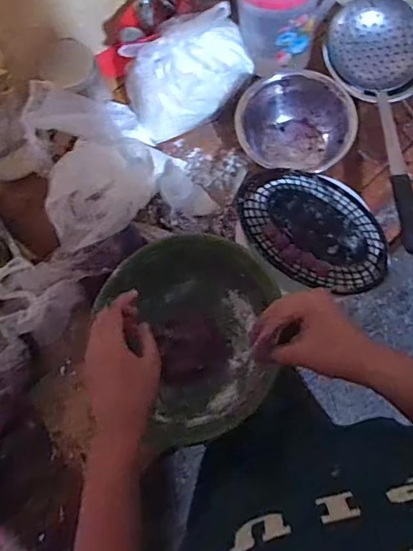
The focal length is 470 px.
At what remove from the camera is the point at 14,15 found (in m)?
0.709

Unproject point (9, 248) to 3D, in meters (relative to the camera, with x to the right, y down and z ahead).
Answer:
(-0.288, -0.046, 0.727)

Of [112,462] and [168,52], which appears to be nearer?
[112,462]

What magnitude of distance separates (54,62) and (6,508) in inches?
26.51

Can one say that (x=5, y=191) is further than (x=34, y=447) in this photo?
Yes

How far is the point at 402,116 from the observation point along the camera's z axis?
0.718 metres

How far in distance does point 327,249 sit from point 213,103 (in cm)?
30.1

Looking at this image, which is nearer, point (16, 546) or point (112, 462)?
point (112, 462)

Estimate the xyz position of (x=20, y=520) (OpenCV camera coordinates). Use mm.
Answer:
(-230, 297, 686)

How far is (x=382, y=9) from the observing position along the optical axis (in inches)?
26.85

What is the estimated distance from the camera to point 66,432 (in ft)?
2.214

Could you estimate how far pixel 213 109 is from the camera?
2.410 ft

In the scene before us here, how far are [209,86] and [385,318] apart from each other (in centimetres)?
100.1

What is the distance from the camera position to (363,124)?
2.391 feet

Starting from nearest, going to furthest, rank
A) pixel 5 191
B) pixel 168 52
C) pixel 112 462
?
pixel 112 462 < pixel 168 52 < pixel 5 191

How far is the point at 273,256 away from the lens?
65.2cm

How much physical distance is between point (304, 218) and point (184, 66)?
28.7 cm

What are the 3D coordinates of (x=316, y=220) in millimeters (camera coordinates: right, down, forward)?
(154, -78, 639)

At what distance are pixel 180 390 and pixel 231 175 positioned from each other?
32.4 cm

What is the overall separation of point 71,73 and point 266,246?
0.505m

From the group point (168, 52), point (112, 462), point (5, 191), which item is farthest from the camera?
point (5, 191)

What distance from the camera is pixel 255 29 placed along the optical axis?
2.198ft

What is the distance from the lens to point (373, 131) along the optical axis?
71.6 centimetres
